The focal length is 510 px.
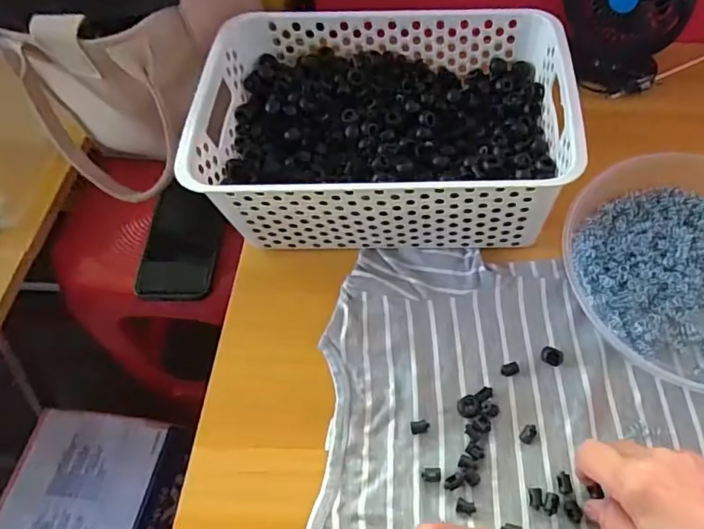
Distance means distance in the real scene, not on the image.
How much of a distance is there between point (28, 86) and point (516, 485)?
557 mm

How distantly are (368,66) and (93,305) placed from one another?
44.3cm

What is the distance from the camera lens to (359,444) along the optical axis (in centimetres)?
39.0

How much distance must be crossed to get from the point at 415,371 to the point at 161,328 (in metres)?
0.640

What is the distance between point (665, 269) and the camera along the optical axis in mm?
398

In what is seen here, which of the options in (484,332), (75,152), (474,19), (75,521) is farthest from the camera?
(75,521)

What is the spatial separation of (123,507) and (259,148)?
1.872ft

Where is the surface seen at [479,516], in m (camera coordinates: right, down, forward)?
(0.093, 0.181, 0.351)

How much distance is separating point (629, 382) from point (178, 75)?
1.591ft

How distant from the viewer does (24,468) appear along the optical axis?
2.635 feet

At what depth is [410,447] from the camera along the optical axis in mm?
383

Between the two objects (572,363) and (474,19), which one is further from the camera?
(474,19)

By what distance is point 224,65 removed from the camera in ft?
1.560

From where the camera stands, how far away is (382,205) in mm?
395

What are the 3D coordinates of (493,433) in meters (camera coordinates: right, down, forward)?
(0.110, 0.130, 0.376)

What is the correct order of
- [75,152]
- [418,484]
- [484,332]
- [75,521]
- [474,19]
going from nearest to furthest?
[418,484] → [484,332] → [474,19] → [75,152] → [75,521]

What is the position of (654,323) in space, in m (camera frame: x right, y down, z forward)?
(0.250, 0.049, 0.384)

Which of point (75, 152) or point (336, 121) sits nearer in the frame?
point (336, 121)

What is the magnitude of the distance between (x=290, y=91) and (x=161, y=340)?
0.611 m

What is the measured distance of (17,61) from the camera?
1.696ft

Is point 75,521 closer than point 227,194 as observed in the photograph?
No

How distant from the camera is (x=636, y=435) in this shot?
0.357 metres

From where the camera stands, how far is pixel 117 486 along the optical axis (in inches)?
30.61
